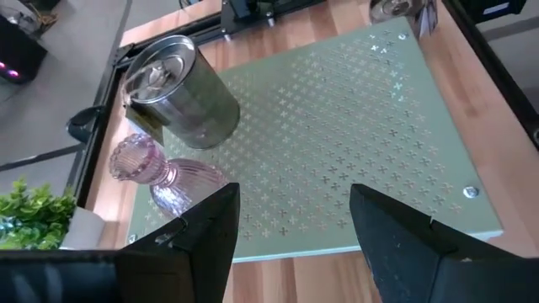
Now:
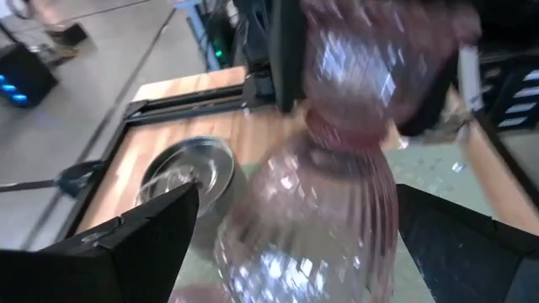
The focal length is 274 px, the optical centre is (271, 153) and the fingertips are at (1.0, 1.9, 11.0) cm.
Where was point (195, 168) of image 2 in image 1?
[166, 62]
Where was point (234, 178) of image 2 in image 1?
[196, 63]
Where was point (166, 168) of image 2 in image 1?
[143, 67]
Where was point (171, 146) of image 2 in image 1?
[145, 51]
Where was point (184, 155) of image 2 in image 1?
[157, 56]
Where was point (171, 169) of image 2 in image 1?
[146, 66]
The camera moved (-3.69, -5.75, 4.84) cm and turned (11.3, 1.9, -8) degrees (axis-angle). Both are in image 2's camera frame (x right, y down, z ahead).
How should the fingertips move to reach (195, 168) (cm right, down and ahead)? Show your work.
In image 1: (166, 62)
Lens distortion: small
Corrected for the turn = (166, 62) rotated by (-11.3, -1.9, 8) degrees = (170, 105)
Parallax in y = 105 - 168 = -63 px
Pixels from centre = 105 - 153 = -48 px
Depth = (focal length × move down - pixels from centre × move ahead) / parallax = (274 × (-5.75) - (-48) × 4.84) / (-63) = (-1575.5 - (-232.32)) / (-63) = -1343.18 / (-63) = 21.3 cm
Right of the camera = (x - centre x) × depth / focal length = (195 - 271) × 21.3 / 274 = -5.9 cm
Down from the camera = (y - centre y) × depth / focal length = (168 - 153) × 21.3 / 274 = 1.2 cm
From the fingertips = (right, down, depth) - fingertips = (-5.9, 1.2, 21.3) - (1.0, 1.9, 11.0) = (-6.9, -0.7, 10.3) cm
Between the fingers? no
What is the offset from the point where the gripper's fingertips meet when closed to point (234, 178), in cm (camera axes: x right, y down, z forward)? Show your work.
In image 1: (196, 63)
Lens distortion: small
Corrected for the turn = (196, 63) rotated by (-11.3, -1.9, 8) degrees = (199, 110)
Parallax in y = 110 - 178 = -68 px
Pixels from centre = 110 - 153 = -43 px
Depth = (focal length × move down - pixels from centre × move ahead) / parallax = (274 × (-5.75) - (-43) × 4.84) / (-68) = (-1575.5 - (-208.12)) / (-68) = -1367.38 / (-68) = 20.1 cm
Right of the camera = (x - centre x) × depth / focal length = (234 - 271) × 20.1 / 274 = -2.7 cm
Down from the camera = (y - centre y) × depth / focal length = (178 - 153) × 20.1 / 274 = 1.8 cm
From the fingertips = (right, down, depth) - fingertips = (-2.7, 1.8, 20.1) - (1.0, 1.9, 11.0) = (-3.7, -0.1, 9.1) cm
Between the fingers? no
